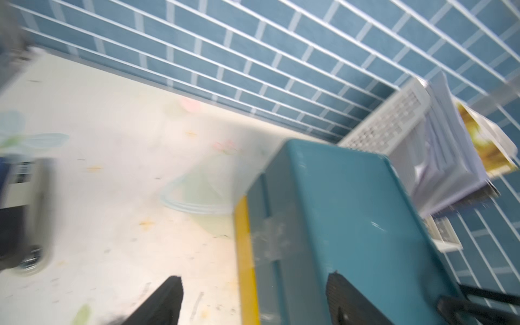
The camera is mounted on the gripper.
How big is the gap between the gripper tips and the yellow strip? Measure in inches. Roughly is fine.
~10 in

